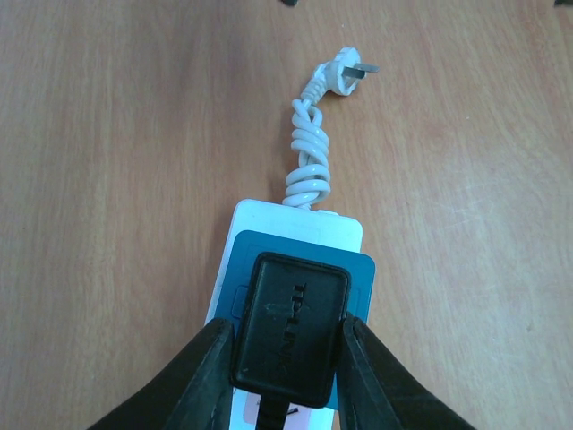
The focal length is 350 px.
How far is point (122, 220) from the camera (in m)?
0.247
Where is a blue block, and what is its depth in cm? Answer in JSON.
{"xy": [249, 244], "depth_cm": 14.5}
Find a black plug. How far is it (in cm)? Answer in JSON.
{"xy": [285, 360], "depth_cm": 8.6}
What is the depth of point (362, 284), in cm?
13.6
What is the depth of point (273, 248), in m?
0.143
